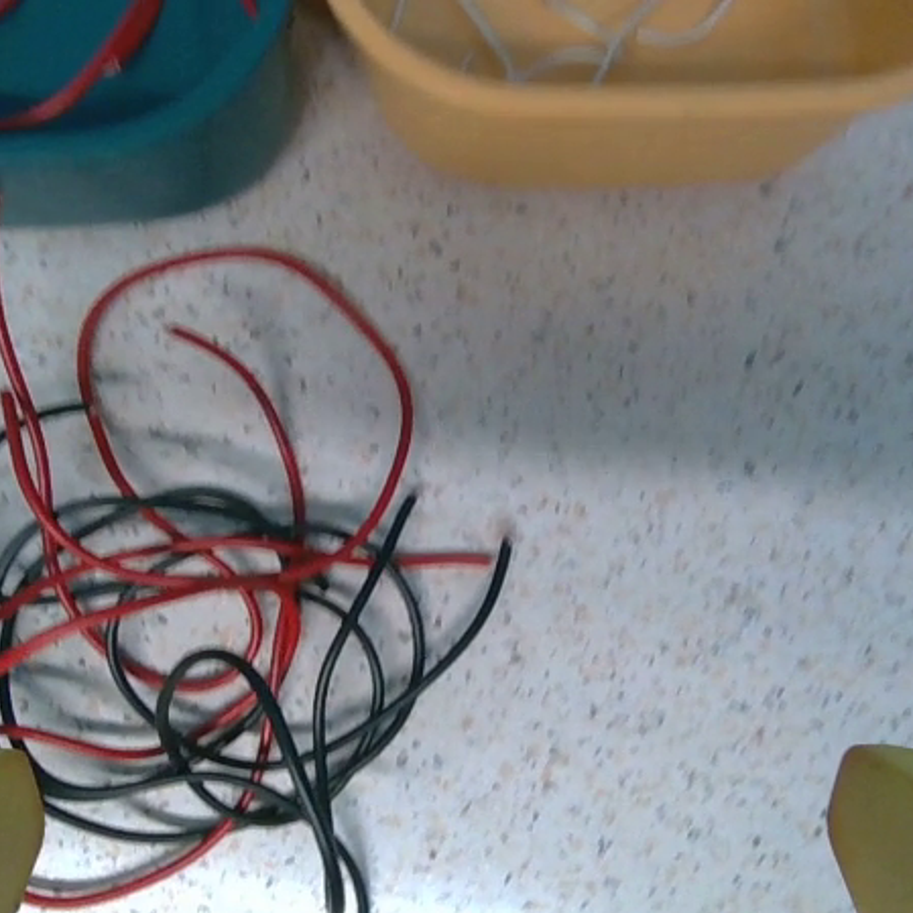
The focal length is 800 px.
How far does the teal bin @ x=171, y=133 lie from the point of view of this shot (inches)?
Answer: 6.7
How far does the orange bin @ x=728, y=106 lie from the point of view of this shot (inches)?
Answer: 6.7
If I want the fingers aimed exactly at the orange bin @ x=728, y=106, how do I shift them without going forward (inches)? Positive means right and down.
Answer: (+2.5, -2.8)
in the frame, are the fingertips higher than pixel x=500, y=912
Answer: yes
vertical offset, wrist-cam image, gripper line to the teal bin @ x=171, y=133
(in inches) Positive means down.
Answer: -2.6
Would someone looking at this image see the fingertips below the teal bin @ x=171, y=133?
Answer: yes
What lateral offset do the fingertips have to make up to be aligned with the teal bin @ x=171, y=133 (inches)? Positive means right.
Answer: -2.2
